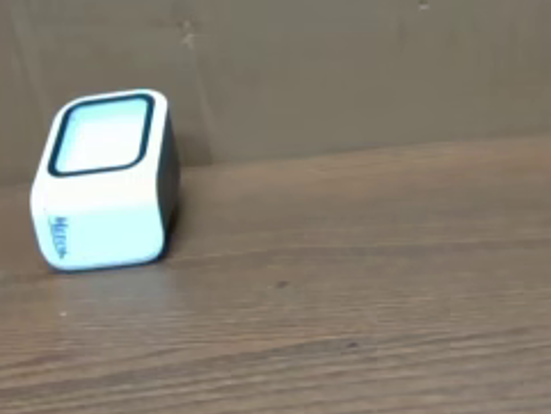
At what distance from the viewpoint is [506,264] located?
45.1cm

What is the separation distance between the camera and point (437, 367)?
38.0 centimetres

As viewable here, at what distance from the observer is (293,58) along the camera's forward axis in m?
0.613

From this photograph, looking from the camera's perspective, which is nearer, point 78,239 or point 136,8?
point 78,239

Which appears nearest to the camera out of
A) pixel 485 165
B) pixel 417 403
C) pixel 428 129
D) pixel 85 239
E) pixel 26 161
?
pixel 417 403

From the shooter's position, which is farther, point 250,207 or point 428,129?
point 428,129

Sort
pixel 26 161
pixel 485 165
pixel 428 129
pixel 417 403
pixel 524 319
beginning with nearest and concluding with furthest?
pixel 417 403 → pixel 524 319 → pixel 485 165 → pixel 428 129 → pixel 26 161

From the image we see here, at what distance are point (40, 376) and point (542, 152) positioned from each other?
401 millimetres

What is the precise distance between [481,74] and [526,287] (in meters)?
0.230

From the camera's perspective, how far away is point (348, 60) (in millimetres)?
607

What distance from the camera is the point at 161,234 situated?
1.690 feet

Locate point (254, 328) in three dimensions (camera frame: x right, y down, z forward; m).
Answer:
(-0.011, 0.070, 0.435)

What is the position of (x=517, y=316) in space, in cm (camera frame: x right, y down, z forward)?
(13.3, 6.0, 40.4)

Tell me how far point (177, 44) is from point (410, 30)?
0.194 metres

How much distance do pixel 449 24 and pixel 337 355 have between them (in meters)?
0.307

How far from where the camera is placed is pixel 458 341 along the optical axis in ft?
1.290

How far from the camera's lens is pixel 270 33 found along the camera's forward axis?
0.607 meters

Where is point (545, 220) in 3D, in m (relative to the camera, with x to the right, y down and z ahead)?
(0.179, 0.009, 0.486)

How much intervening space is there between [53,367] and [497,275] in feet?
0.873

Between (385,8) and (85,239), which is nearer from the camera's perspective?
(85,239)

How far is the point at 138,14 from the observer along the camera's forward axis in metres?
0.617

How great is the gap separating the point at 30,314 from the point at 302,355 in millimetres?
194

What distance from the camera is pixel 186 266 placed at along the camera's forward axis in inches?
20.21
